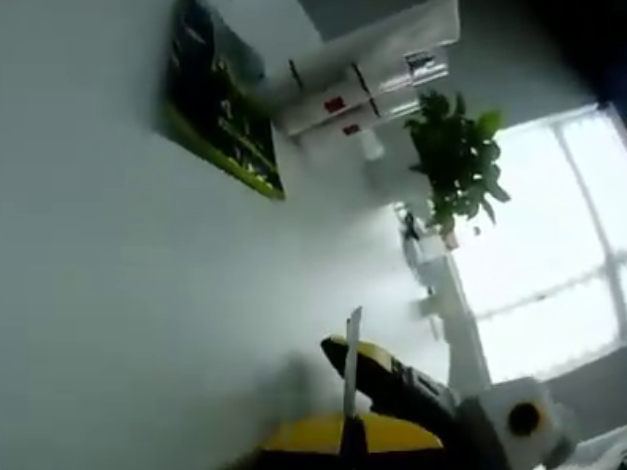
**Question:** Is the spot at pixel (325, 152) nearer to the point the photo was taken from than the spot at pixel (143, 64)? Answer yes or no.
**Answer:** No.

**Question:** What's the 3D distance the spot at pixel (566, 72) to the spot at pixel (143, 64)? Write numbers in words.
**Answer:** Two hundred ninety-three centimetres.

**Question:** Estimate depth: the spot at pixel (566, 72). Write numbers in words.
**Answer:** One hundred eighty-five centimetres.

